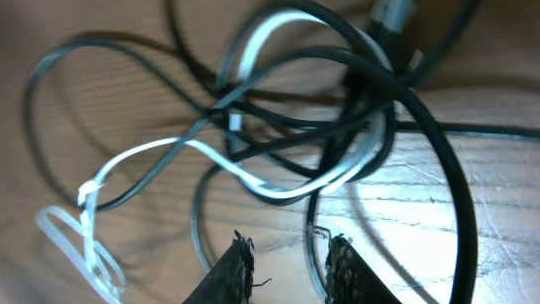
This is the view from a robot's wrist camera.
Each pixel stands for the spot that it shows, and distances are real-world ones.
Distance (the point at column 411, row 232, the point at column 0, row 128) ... 12.6 in
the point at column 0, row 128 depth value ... 10.8 in
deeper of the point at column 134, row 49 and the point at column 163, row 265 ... the point at column 163, row 265
